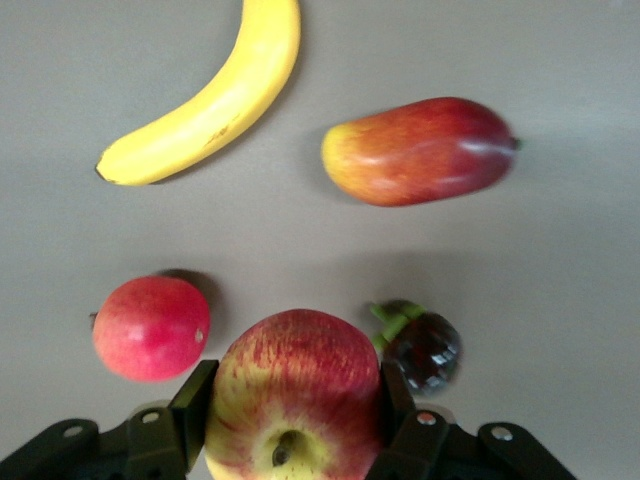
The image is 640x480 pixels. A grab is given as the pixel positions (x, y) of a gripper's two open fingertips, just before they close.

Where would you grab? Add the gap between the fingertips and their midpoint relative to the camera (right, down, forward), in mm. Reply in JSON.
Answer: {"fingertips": [[110, 281], [198, 368]], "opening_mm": 90, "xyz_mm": [-124, 60, 284]}

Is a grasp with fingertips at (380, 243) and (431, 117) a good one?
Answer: No

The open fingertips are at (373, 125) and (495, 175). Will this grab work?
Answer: No

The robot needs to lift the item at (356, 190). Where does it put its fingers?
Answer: [[404, 87], [425, 216]]

